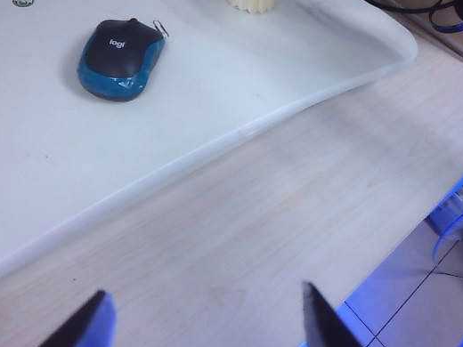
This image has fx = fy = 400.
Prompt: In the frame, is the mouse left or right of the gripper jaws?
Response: left

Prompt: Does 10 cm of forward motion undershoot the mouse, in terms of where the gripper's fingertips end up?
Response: Yes

